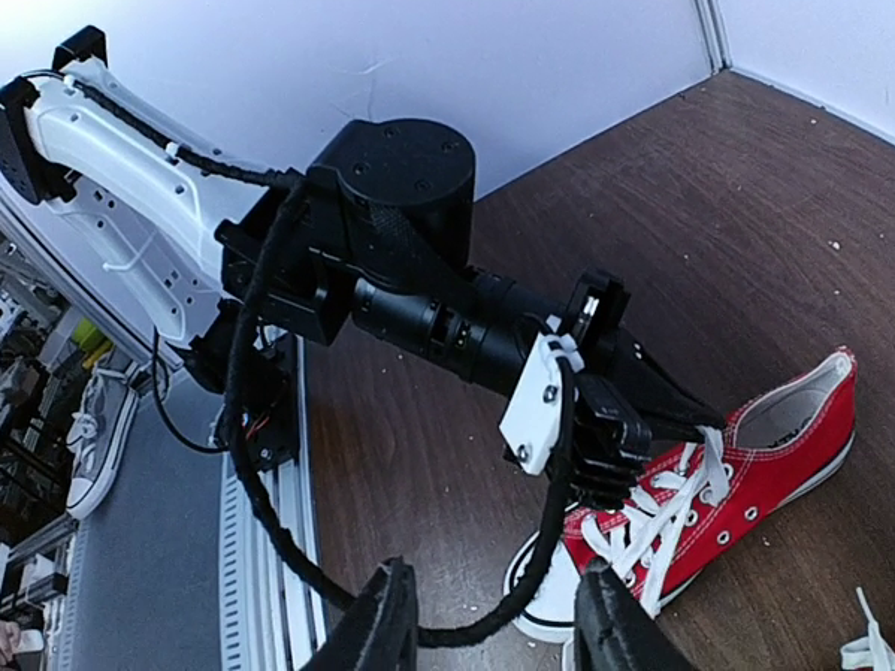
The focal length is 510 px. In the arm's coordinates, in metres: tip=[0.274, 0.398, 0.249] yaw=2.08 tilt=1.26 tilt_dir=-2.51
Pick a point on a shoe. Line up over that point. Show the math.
Shoe: at (705, 495)
Going straight down, the gripper lands at: (644, 668)
Offset right in the image ≈ 0.055 m
Offset up in the image ≈ 0.078 m
Image right, in the arm's axes = (cos(yaw), sin(yaw)) = (cos(2.08), sin(2.08)) = (-0.487, 0.873)
Image up, in the arm's axes = (-sin(yaw), cos(yaw)) = (-0.873, -0.487)
Move = offset right × image right + offset up × image up = 0.055 × (-0.487, 0.873) + 0.078 × (-0.873, -0.487) = (-0.095, 0.010) m
Goal = tip + move = (0.274, 0.398) + (-0.095, 0.010) = (0.179, 0.408) m
Length of the move = √((-0.095)² + 0.010²) = 0.096 m
Lined up before moving (within 0.02 m)? 0.096 ≥ 0.02, so no
